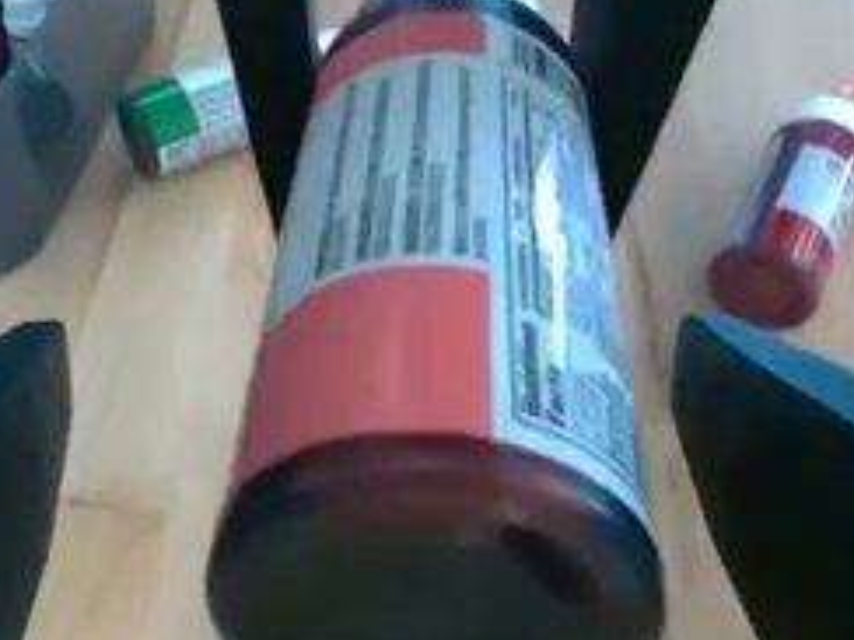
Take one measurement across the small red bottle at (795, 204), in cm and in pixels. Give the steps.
Physical span ~ 3.0 cm
Edges: (756, 186), (845, 228)
Apparent span = sqrt((845 - 756)**2 + (228 - 186)**2) = 98 px
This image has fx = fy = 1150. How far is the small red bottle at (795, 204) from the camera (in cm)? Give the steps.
Distance = focal length * physical span / apparent span = 1150 * 3.0 / 98 = 35.2 cm
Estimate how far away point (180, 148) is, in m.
0.43
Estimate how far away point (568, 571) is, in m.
0.08
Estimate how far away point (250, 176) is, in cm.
44.4
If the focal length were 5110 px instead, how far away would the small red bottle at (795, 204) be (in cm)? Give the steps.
Distance = focal length * physical span / apparent span = 5110 * 3.0 / 98 = 156.4 cm
